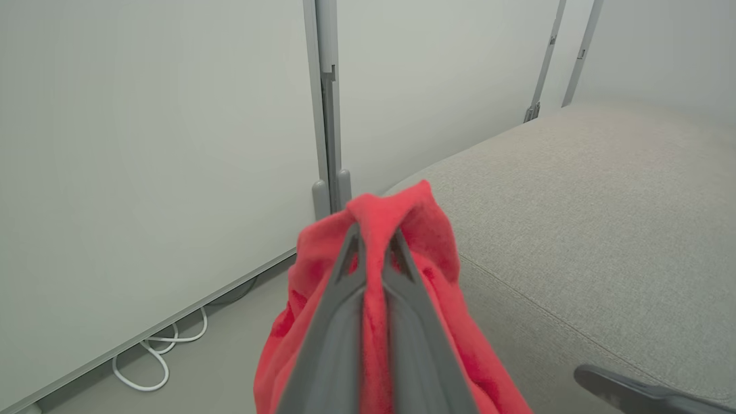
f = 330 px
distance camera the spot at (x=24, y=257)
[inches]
roughly 19.0 inches

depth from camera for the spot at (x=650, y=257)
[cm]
roughly 40.4 centimetres

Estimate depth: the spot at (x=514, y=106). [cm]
roughly 135.5 centimetres

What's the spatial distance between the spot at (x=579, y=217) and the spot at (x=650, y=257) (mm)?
roughly 101 millimetres

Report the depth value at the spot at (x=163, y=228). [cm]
roughly 61.1 centimetres

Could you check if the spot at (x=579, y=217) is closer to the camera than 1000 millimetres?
yes

